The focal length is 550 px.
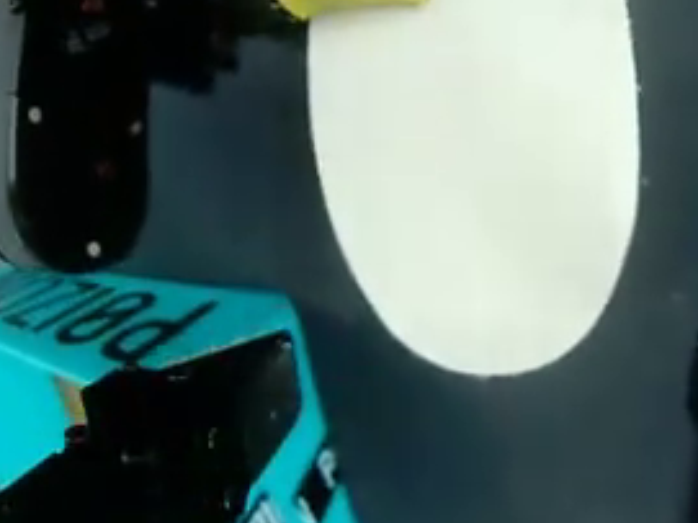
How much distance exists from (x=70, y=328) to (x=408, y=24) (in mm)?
363

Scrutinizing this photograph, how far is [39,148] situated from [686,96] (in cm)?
31.4

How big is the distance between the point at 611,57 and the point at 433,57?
4.4cm

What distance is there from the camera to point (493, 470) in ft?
1.330

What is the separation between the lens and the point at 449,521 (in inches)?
17.56

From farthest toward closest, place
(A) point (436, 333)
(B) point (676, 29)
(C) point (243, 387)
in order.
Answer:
(B) point (676, 29) → (A) point (436, 333) → (C) point (243, 387)

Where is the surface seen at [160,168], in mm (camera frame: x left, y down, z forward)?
(157, -68, 428)

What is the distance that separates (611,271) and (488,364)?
0.125 ft

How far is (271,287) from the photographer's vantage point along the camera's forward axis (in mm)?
419

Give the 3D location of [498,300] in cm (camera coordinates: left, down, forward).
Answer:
(-3.6, 1.0, 12.9)

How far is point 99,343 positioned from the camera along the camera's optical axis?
1.164 ft

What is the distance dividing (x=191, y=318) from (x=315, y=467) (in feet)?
0.508

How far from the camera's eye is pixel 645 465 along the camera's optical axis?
0.355m

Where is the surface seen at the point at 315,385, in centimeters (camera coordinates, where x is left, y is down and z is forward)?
(3.0, 10.0, 43.8)

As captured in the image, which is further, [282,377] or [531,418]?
[531,418]

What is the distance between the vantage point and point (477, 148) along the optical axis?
0.417 feet

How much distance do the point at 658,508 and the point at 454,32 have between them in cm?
42.1

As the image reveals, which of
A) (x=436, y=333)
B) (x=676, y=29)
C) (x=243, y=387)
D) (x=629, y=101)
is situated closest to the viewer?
(x=243, y=387)

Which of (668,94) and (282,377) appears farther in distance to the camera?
(668,94)

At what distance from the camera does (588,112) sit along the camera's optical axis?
0.116 meters

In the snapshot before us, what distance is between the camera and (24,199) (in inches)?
5.53

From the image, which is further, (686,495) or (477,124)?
(686,495)

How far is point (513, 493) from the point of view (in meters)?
0.408
